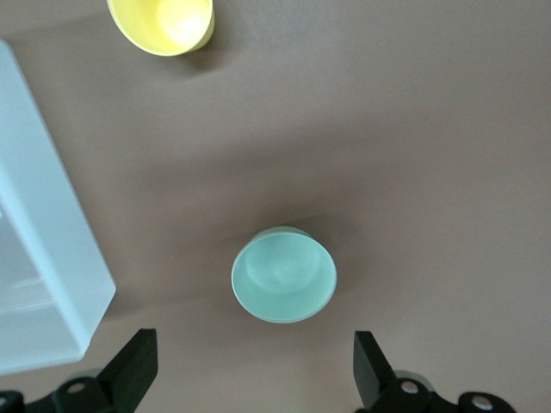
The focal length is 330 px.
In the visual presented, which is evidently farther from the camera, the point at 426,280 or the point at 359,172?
the point at 426,280

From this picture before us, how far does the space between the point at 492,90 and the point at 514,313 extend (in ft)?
1.026

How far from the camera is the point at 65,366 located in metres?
0.472

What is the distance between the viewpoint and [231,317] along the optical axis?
17.72 inches

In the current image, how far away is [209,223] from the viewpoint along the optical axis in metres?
0.399

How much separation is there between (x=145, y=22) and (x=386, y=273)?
0.385 m

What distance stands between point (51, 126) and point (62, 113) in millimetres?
20

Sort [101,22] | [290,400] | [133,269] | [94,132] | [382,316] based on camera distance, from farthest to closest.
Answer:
[290,400], [382,316], [133,269], [94,132], [101,22]

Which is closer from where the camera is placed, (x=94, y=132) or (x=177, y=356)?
(x=94, y=132)

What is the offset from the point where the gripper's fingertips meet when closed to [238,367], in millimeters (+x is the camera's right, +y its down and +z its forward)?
(-47, 167, 319)

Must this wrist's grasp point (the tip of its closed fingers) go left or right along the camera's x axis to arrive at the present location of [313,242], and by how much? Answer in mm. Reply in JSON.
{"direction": "right", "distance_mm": 51}

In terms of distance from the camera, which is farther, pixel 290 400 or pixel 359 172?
pixel 290 400

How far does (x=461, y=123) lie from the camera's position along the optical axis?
365 mm

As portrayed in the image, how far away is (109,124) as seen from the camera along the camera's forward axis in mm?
352

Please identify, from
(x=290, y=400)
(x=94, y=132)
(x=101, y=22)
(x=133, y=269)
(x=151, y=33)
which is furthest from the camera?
(x=290, y=400)

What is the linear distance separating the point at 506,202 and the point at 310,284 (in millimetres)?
260

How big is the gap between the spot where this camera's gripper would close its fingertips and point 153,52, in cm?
22.5

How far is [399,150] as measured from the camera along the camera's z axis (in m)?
0.374

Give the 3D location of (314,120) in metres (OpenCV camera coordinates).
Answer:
(0.039, -0.096, 0.359)

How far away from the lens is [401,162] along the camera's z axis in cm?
37.9

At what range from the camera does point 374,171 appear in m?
0.382

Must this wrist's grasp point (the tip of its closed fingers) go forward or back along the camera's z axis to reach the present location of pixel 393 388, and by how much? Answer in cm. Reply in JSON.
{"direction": "back", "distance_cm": 6.0}

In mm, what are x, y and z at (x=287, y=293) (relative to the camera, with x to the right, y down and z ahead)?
(13, 108, 433)

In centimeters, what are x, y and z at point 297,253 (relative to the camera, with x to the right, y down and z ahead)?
(2.4, 5.4, 41.7)

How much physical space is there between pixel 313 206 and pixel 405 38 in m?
0.200

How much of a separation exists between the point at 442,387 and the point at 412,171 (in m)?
0.360

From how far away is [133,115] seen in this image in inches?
13.77
